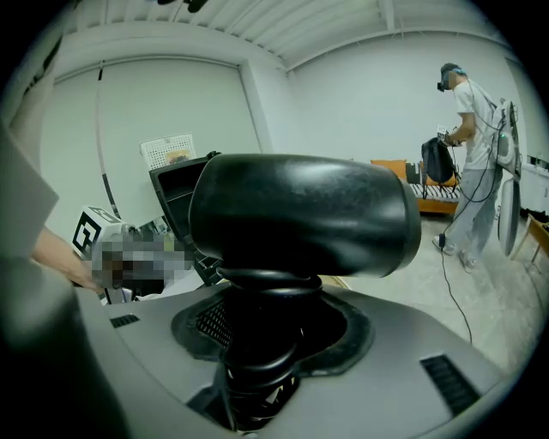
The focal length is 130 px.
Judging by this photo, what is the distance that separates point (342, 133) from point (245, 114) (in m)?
1.54

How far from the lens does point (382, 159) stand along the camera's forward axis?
1.54 m

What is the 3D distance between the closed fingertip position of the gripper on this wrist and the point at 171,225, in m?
0.69

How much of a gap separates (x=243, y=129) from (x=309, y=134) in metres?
1.31

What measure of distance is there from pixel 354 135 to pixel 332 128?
39.7 centimetres

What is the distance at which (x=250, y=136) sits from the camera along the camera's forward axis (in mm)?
1552

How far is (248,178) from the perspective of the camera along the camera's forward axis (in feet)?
0.20

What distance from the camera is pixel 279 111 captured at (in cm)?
160.0

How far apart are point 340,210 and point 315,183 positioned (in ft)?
0.06

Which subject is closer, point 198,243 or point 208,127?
point 198,243

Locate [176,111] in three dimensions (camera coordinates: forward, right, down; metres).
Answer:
(0.882, -0.948, -1.034)

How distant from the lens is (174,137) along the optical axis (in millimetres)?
622

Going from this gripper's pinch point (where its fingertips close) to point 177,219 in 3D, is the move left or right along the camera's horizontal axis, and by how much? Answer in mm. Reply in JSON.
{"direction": "left", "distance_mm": 518}

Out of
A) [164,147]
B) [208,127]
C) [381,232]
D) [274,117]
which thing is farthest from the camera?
[274,117]

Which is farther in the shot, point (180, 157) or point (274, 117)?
point (274, 117)

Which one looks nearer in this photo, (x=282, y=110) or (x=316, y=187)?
(x=316, y=187)

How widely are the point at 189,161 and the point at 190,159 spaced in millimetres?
87

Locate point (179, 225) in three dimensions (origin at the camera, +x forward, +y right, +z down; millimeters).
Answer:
(619, -508, 53)

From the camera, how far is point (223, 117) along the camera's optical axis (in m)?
1.25

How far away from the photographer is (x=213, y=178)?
0.06 m

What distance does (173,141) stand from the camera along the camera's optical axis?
24.42 inches

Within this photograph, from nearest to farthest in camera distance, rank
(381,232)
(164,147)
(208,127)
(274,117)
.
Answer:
(381,232) < (164,147) < (208,127) < (274,117)

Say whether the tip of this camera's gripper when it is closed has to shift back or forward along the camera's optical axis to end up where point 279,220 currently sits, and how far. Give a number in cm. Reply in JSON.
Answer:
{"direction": "back", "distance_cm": 4.9}

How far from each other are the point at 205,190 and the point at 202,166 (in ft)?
2.54

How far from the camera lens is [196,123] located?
105.0 centimetres

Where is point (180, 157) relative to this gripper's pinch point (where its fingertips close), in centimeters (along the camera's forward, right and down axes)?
(51.9, -53.1, -39.7)

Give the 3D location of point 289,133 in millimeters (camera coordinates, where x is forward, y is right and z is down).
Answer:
(1792, 255, -1275)
